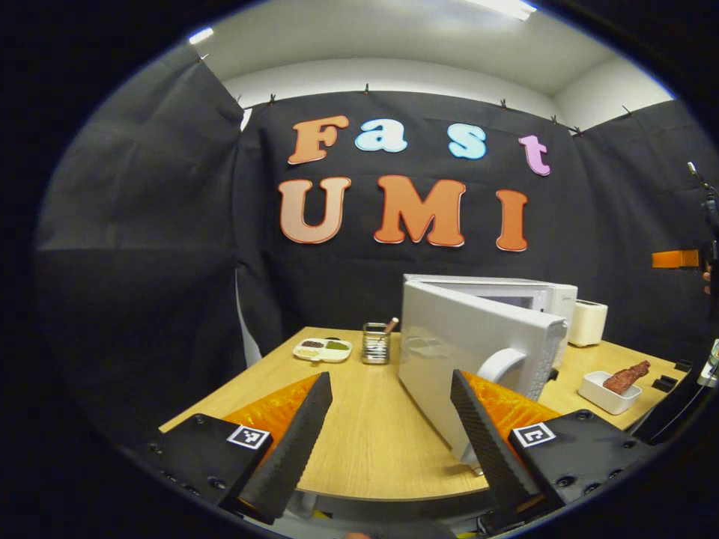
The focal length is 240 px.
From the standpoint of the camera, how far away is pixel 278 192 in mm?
1006

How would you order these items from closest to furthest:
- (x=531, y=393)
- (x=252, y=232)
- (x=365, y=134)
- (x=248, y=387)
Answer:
(x=531, y=393), (x=248, y=387), (x=365, y=134), (x=252, y=232)

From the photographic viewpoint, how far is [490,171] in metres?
0.869

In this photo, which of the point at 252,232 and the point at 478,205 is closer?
the point at 478,205

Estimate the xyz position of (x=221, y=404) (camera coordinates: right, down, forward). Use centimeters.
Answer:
(-27.2, 28.3, 33.0)

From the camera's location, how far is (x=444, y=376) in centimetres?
29.1

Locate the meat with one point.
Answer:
(625, 374)

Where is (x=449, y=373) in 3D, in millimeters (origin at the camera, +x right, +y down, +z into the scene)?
(117, 160, 279)

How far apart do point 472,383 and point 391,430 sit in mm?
293

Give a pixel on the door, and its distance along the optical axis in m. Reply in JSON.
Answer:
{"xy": [463, 345], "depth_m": 0.254}

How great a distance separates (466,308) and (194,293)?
879mm

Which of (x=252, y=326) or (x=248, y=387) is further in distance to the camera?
(x=252, y=326)

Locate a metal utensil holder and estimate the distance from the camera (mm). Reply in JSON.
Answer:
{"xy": [377, 343], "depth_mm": 637}

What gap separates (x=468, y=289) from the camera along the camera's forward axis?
452 millimetres

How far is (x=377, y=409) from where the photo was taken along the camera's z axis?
382mm

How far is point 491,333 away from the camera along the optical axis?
20.3cm

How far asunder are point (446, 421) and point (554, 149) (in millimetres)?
1483

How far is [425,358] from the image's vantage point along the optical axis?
0.361 m

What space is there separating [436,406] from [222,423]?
0.336 meters

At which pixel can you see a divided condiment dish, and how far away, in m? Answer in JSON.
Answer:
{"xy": [321, 349], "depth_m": 0.669}

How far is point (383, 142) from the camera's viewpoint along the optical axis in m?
0.936
